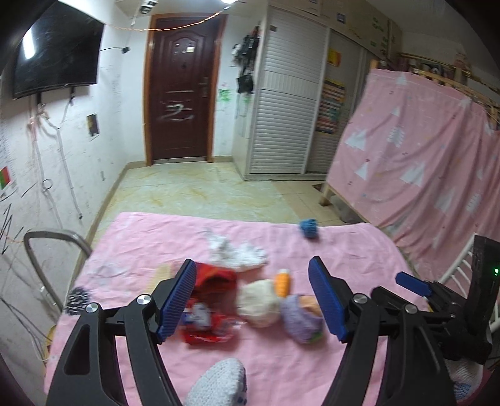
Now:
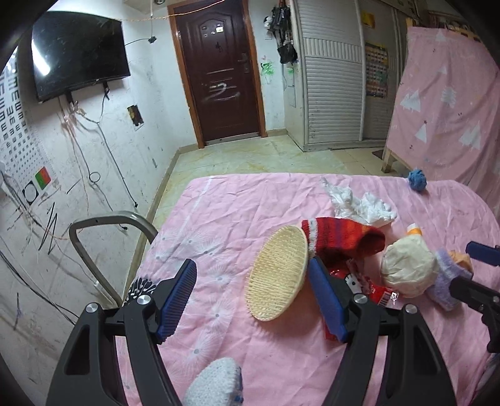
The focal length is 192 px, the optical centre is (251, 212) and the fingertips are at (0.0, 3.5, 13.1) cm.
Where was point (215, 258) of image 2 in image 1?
[125, 279]
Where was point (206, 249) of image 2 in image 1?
[120, 272]
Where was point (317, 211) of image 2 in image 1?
[201, 252]
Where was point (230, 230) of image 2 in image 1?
[137, 260]
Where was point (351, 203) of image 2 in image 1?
[223, 250]
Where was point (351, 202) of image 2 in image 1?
[223, 249]
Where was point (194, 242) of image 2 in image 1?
[113, 265]
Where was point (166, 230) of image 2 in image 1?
[96, 254]
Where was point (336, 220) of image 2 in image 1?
[196, 264]
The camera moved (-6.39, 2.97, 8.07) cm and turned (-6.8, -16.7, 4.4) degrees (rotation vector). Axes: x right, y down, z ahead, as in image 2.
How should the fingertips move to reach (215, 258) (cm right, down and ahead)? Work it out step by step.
Match in image 1: (125, 279)
Lens distortion: too large to triangulate
Depth by eye ≈ 18.2 cm
Right of the camera ≈ -3.5 cm
Down from the camera ≈ 4.5 cm
From the fingertips = (right, down, depth) − fingertips = (-3.5, 4.5, 18.2) − (0.0, 3.5, 13.1) = (-3.5, 1.0, 5.1) cm
If I closed now, would that point be between the fingertips? no
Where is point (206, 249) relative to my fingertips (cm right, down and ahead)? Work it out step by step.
Match in image 1: (120, 272)
Lens distortion: too large to triangulate
Depth by eye ≈ 19.1 cm
Right of the camera ≈ -4.6 cm
Down from the camera ≈ 3.8 cm
From the fingertips = (right, down, depth) − fingertips = (-4.6, 3.8, 19.1) − (0.0, 3.5, 13.1) = (-4.6, 0.3, 6.0) cm
If I closed now, would that point be between the fingertips? no
